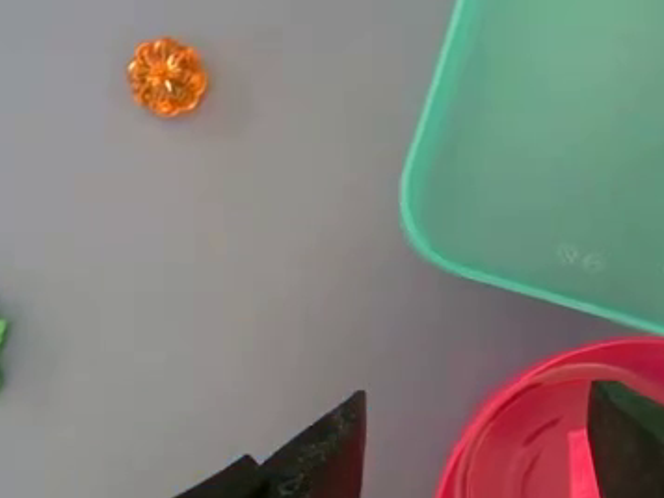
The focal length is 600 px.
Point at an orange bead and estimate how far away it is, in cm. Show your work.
Pixel: (168, 75)
Endpoints: (155, 41), (180, 115)
Apparent size = sqrt((180 - 155)^2 + (115 - 41)^2) = 78 px
Physical size ≈ 2.4 cm
Distance from the camera = focal length * physical size / apparent size = 600 * 2.4 / 78 = 18.5 cm
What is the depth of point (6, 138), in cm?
19.3
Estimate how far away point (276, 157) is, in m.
0.201
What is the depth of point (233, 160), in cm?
19.9
